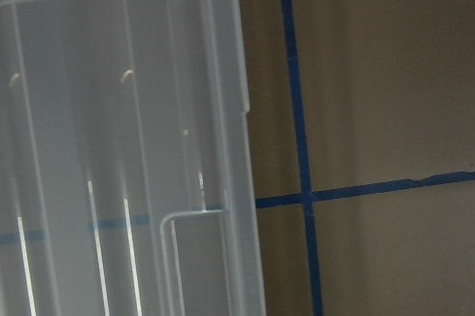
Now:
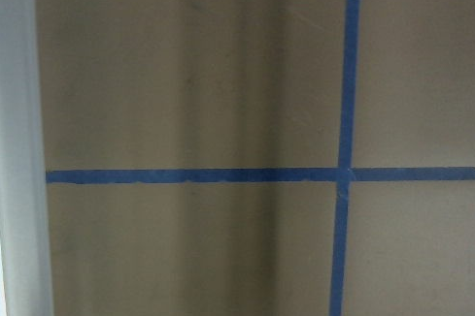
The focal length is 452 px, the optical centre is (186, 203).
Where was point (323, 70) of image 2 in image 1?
[279, 124]
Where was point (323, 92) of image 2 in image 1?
[282, 140]
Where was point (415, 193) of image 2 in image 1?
[364, 205]
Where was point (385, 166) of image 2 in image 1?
[337, 187]
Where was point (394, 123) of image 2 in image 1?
[339, 155]
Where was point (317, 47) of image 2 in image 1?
[272, 109]
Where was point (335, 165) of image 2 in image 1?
[299, 191]
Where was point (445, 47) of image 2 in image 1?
[368, 95]
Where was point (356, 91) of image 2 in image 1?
[306, 136]
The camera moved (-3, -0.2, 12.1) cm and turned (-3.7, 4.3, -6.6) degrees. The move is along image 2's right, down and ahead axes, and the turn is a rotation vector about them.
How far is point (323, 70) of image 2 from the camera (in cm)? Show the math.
In image 1: (279, 124)
Lens distortion: small
Corrected for the turn = (279, 124) rotated by (3.7, -4.3, 6.6) degrees = (255, 104)
Disparity in x = 255 - 323 = -68 px
Pixels from centre = 255 - 186 = 69 px
Depth = (focal length · move right - pixels from centre · move ahead) / disparity = (452 · (-3) - 69 · 12.1) / (-68) = (-1356 - 834.9) / (-68) = -2190.9 / (-68) = 32.2 cm
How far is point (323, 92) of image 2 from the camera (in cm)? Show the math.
In image 1: (282, 140)
Lens distortion: small
Corrected for the turn = (282, 140) rotated by (3.7, -4.3, 6.6) degrees = (256, 121)
Disparity in x = 256 - 323 = -67 px
Pixels from centre = 256 - 186 = 70 px
Depth = (focal length · move right - pixels from centre · move ahead) / disparity = (452 · (-3) - 70 · 12.1) / (-67) = (-1356 - 847) / (-67) = -2203 / (-67) = 32.9 cm
